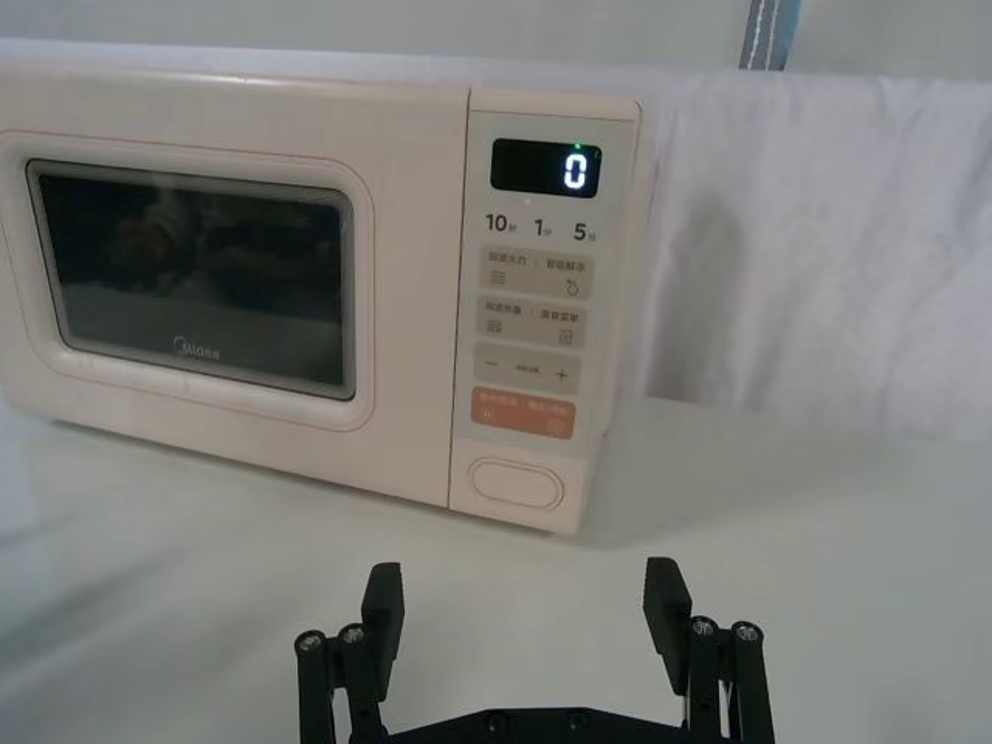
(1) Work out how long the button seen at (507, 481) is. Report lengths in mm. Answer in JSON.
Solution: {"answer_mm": 56}
